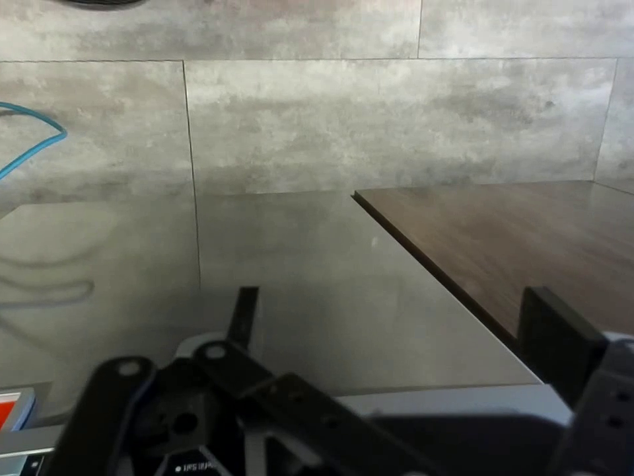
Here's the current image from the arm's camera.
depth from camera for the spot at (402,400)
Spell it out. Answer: thirty-three centimetres
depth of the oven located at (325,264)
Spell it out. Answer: fifty-nine centimetres
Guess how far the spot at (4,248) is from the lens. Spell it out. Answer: sixty-four centimetres
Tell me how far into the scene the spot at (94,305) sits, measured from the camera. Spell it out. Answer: forty-eight centimetres
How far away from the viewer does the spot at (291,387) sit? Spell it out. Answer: nine centimetres
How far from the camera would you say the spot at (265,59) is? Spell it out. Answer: ninety-one centimetres
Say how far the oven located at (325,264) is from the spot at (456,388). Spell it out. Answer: twenty-six centimetres
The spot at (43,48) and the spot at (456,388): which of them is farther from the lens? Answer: the spot at (43,48)
